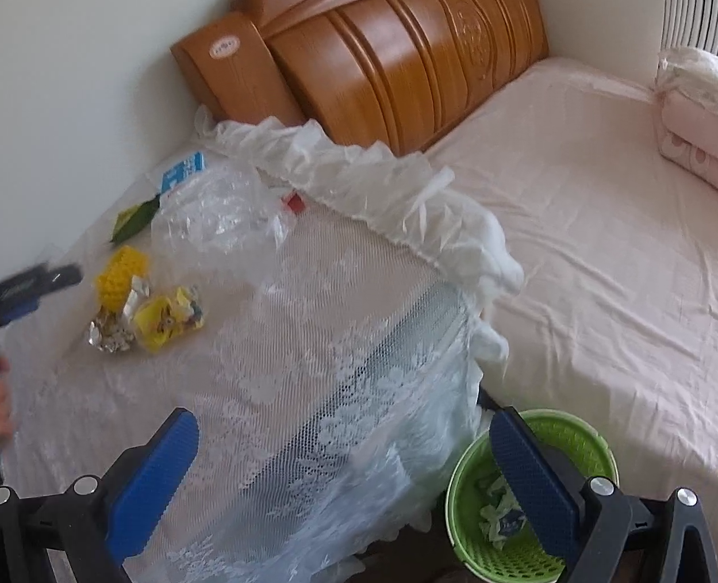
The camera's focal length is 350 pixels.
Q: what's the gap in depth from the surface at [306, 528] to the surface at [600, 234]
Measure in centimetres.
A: Just about 34.4 cm.
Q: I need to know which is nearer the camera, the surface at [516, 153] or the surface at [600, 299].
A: That would be the surface at [600, 299].
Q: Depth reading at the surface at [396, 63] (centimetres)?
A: 67.4 cm from the camera.
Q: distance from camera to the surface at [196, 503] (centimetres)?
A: It's about 21.0 cm away.
